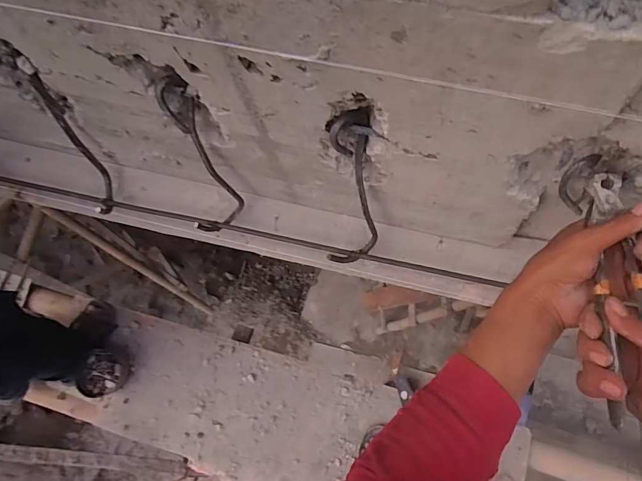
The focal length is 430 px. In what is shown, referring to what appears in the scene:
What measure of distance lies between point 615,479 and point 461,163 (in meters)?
1.492

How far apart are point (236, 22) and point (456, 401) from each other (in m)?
0.336

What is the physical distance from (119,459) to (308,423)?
1.702 ft

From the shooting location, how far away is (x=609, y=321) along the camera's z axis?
13.24 inches

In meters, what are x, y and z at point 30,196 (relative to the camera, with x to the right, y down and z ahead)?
(-0.435, -0.067, 0.706)

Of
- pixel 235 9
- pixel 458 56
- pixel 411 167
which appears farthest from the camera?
pixel 411 167

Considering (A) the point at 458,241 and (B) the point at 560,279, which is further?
(A) the point at 458,241

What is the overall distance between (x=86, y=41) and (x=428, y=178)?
33.5 cm

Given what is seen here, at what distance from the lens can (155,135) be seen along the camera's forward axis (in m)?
0.538

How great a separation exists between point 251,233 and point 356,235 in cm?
15.8

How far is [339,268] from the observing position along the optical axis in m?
0.628

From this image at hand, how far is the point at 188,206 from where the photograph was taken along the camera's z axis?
68.0 cm

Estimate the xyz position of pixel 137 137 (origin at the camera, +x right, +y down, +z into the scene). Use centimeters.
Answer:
(-22.8, -13.0, 57.0)

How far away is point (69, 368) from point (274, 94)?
4.050 feet

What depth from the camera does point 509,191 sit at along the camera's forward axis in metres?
0.424

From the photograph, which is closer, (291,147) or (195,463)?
(291,147)

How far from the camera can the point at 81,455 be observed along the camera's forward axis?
119.6cm

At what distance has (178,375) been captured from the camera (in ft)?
4.435

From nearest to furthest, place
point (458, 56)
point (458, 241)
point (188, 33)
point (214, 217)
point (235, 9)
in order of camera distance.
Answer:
point (458, 56), point (235, 9), point (188, 33), point (458, 241), point (214, 217)

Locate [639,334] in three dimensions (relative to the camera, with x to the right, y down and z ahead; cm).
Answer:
(26.0, 7.6, 32.2)

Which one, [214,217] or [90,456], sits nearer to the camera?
[214,217]

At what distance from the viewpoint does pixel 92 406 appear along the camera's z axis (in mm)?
1294

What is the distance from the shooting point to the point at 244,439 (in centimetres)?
124.3
